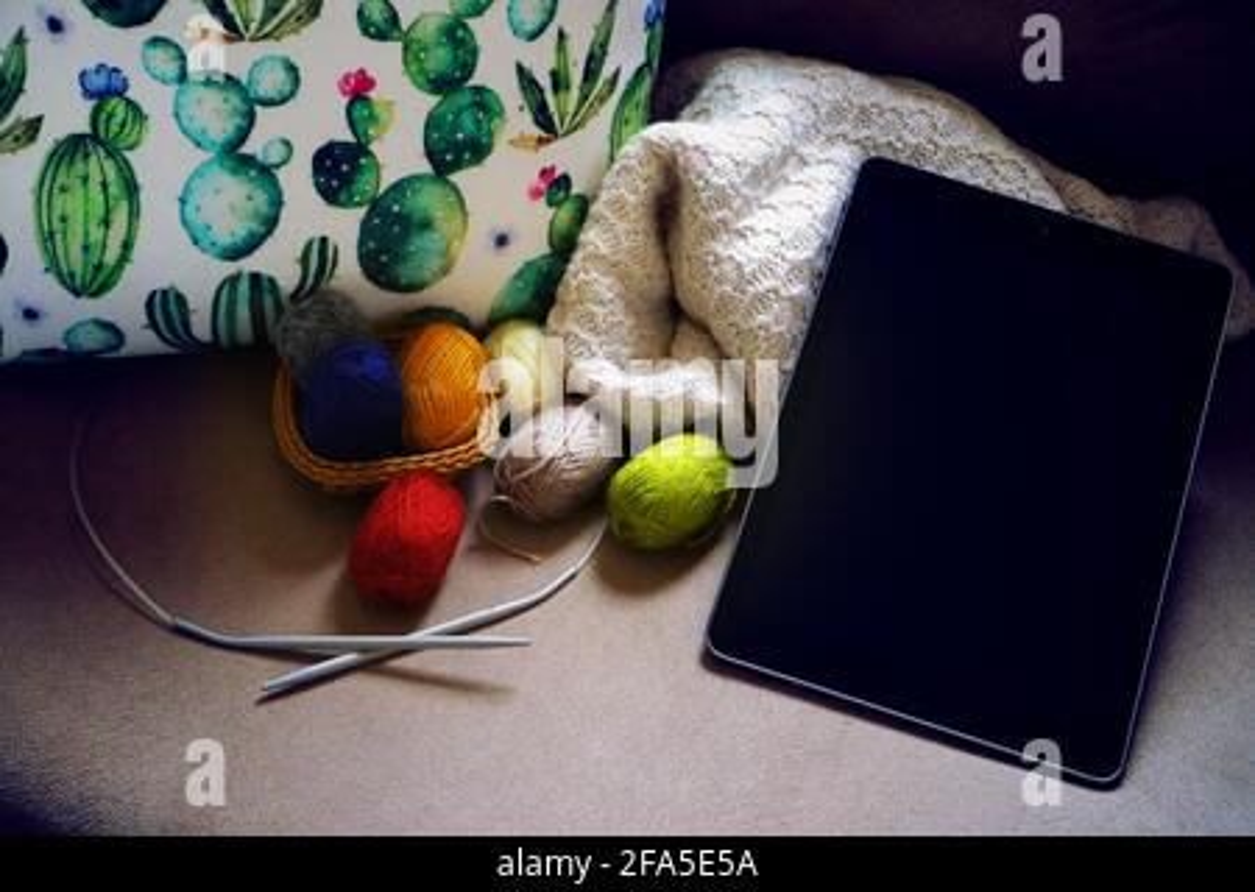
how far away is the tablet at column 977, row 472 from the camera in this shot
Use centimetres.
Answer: 85.8
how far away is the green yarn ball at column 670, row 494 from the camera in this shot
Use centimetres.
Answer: 84.0
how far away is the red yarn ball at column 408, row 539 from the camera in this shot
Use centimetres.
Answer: 81.8
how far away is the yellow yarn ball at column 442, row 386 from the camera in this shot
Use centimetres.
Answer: 85.3
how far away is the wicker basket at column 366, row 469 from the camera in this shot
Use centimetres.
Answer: 84.9
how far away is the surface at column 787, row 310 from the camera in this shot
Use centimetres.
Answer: 86.5
